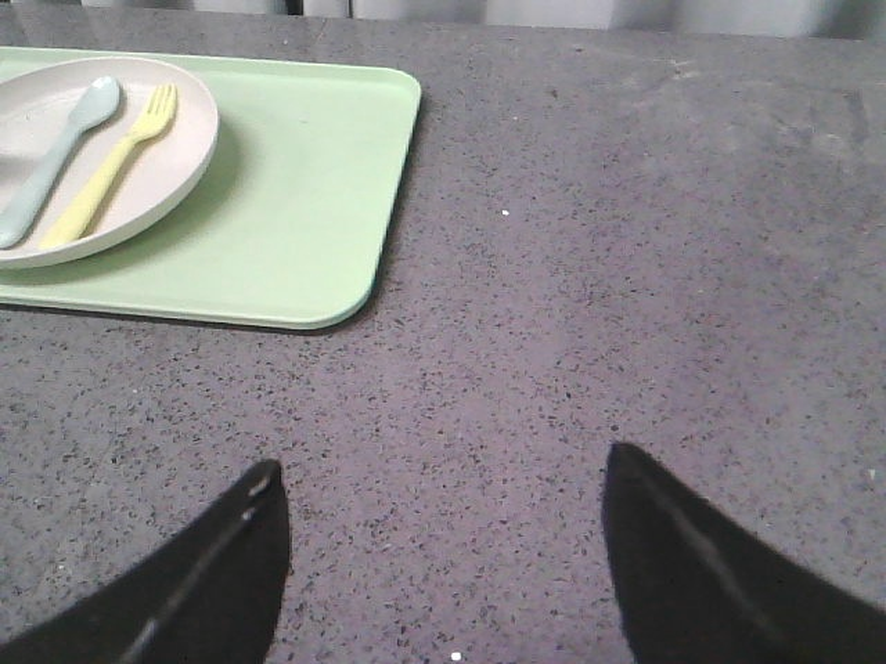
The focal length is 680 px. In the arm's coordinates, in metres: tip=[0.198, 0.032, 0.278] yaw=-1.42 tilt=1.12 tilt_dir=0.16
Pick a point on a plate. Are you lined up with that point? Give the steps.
Plate: pixel (168, 166)
Spot straight below the gripper: below the picture
Gap right in the picture ≈ -0.193 m
Gap up in the picture ≈ 0.337 m
Picture right, in the arm's axes = (cos(yaw), sin(yaw)) = (cos(-1.42), sin(-1.42)) = (0.150, -0.989)
Picture up, in the arm's axes = (-sin(yaw), cos(yaw)) = (0.989, 0.150)
Move = gap right × picture right + gap up × picture up = -0.193 × (0.150, -0.989) + 0.337 × (0.989, 0.150) = (0.304, 0.241) m
Target = tip + move = (0.198, 0.032) + (0.304, 0.241) = (0.502, 0.273) m
Length of the move = √(0.304² + 0.241²) = 0.388 m
Lined up (within 0.02 m)? 0.388 ≥ 0.02, so no
